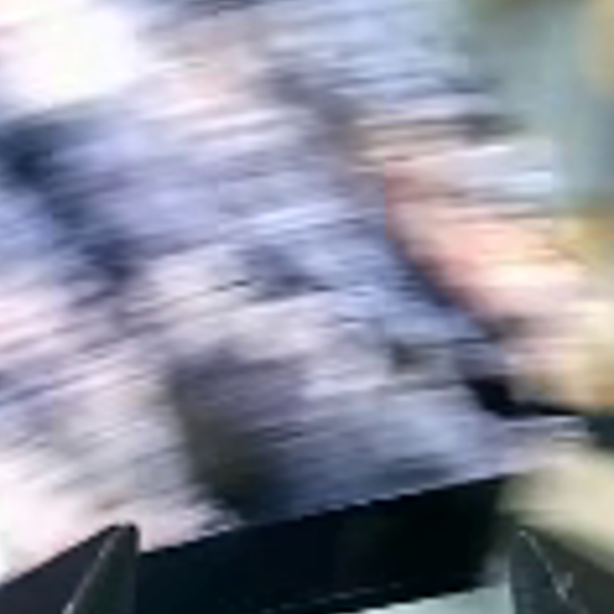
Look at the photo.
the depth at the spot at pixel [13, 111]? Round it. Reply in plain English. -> The camera is separated from the spot at pixel [13, 111] by 34 centimeters.
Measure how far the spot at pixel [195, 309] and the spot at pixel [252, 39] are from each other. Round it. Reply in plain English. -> The real-world distance between the spot at pixel [195, 309] and the spot at pixel [252, 39] is approximately 8 centimeters.
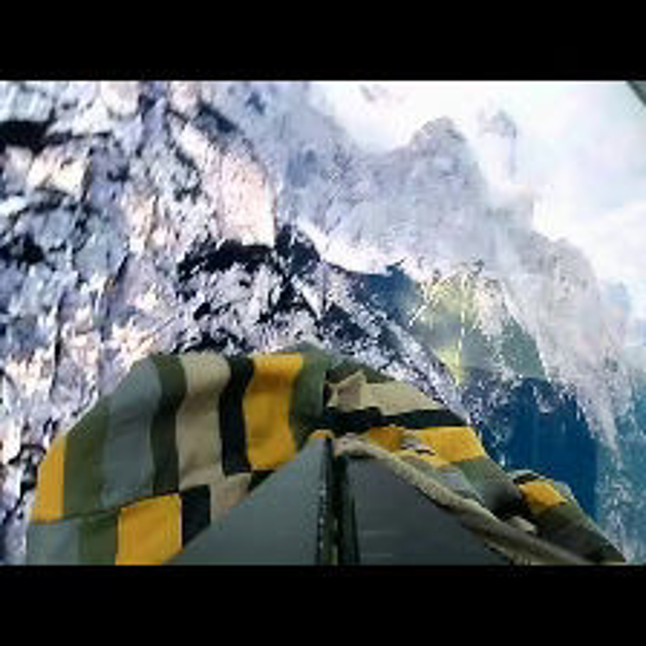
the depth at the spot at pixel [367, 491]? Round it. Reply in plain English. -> The camera is separated from the spot at pixel [367, 491] by 12 centimeters.
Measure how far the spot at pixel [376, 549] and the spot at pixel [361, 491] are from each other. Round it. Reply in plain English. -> The real-world distance between the spot at pixel [376, 549] and the spot at pixel [361, 491] is approximately 2 centimeters.
